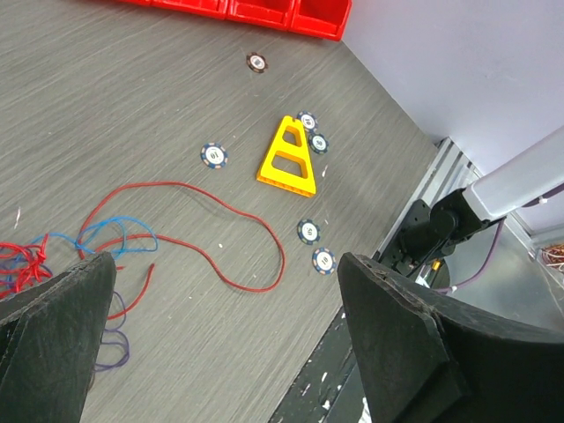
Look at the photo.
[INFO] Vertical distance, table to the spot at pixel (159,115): 0.0 cm.
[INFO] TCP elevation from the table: 32.4 cm.
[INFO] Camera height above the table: 45.9 cm.
